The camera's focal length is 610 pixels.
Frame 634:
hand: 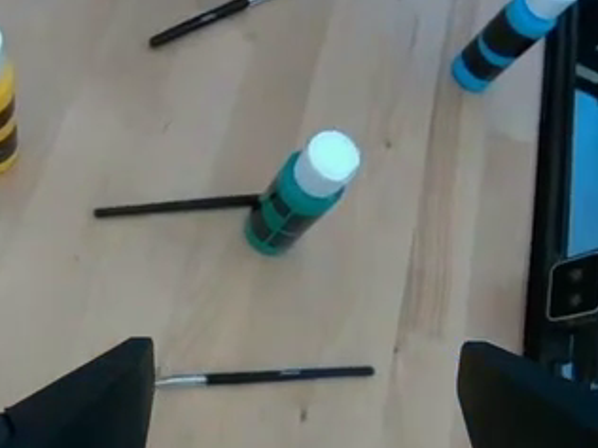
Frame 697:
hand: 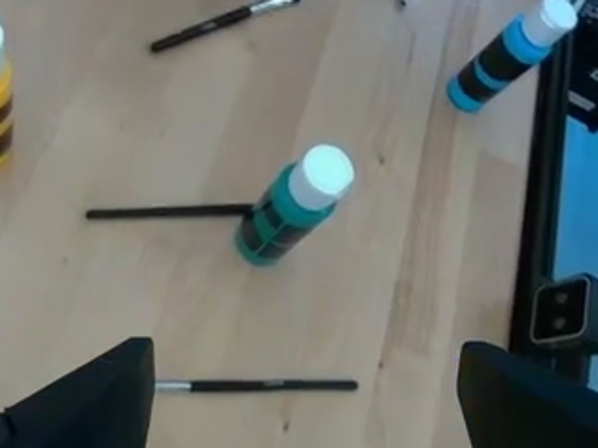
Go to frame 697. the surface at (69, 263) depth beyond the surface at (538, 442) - 245 mm
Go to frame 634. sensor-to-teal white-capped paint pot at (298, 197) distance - 312 mm
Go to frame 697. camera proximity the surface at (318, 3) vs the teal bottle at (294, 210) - the teal bottle at (294, 210)
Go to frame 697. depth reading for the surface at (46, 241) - 328 mm
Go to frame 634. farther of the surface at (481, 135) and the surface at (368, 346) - the surface at (481, 135)
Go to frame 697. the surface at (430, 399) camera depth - 391 mm
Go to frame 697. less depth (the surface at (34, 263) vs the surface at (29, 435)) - the surface at (29, 435)
